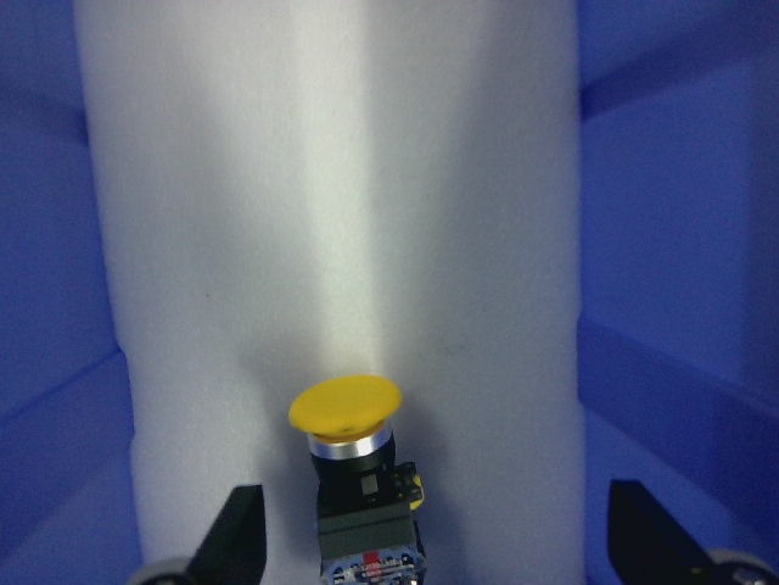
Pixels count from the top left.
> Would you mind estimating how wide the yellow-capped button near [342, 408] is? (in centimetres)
A gripper closing on the yellow-capped button near [342, 408] needs an opening of about 3.8 cm.
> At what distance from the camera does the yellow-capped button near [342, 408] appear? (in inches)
Measured from the camera, the yellow-capped button near [342, 408] is 7.5 in away.
